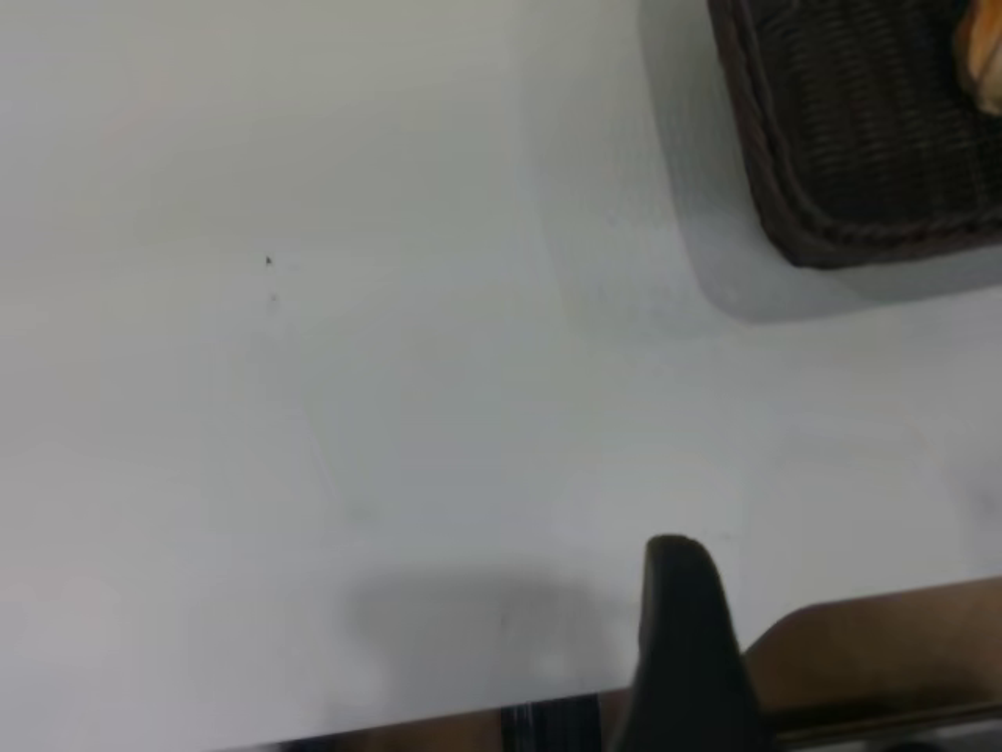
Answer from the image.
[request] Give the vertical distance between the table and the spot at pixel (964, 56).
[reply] 0.039 meters
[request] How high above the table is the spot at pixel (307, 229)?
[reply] 0.000 meters
